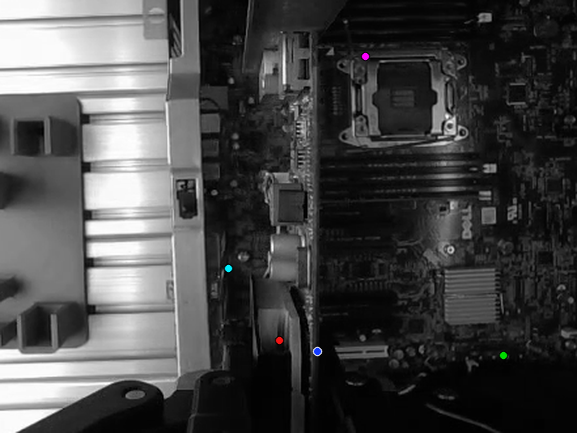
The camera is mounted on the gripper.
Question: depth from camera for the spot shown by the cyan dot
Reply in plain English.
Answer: Measured from the camera, the spot shown by the cyan dot is 40.9 cm away.

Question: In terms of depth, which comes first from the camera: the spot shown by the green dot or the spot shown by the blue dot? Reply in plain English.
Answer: Comparing the spot shown by the green dot with the spot shown by the blue dot, the nearer to the camera is the spot shown by the blue dot.

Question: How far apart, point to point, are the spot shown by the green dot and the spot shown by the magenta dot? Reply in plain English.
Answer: The straight-line distance between the spot shown by the green dot and the spot shown by the magenta dot is 26.5 cm.

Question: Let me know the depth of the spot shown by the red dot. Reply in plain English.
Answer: In this image, the depth of the spot shown by the red dot is roughly 13.3 cm.

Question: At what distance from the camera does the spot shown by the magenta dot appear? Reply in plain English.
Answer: The estimated depth of the spot shown by the magenta dot from the camera is 40.3 cm.

